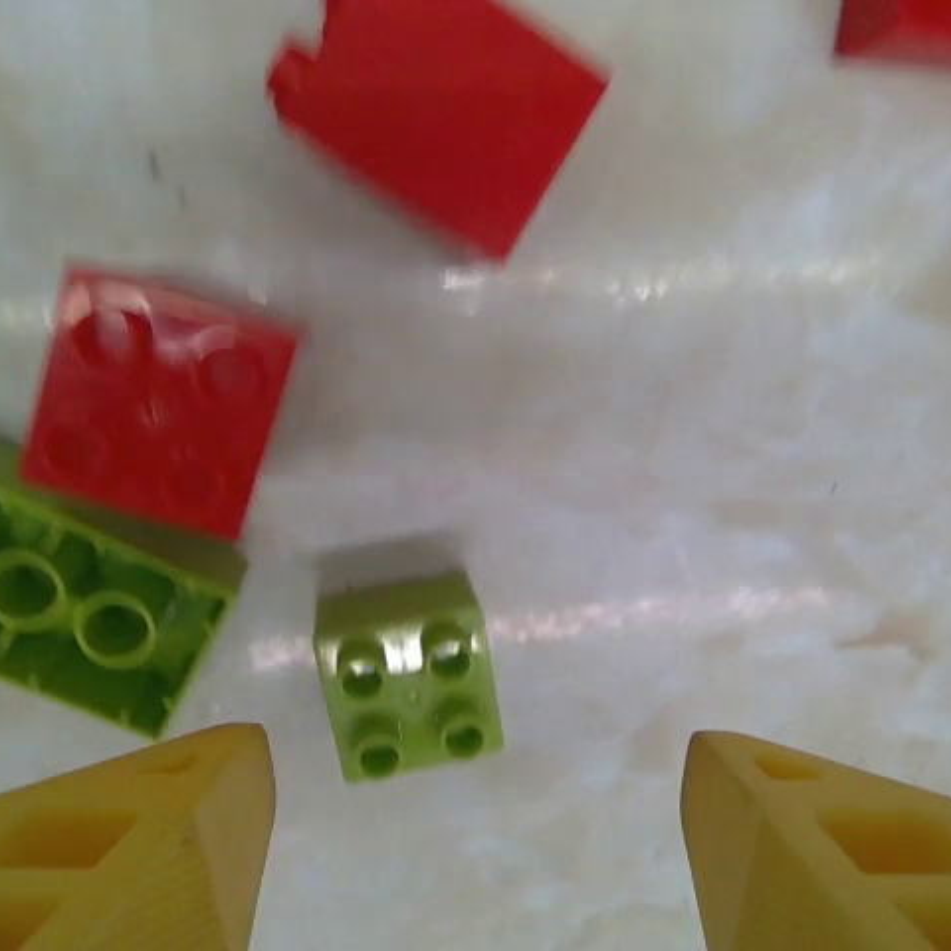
Q: If someone said the lime green brick at x=403, y=652 is to the right of the red lego at x=161, y=387 in this photo, would they be wrong?
A: No
Q: If a vertical line is drawn on the image halfway between the lime green brick at x=403, y=652 and the red lego at x=161, y=387, is the lime green brick at x=403, y=652 to its right or left?
A: Right
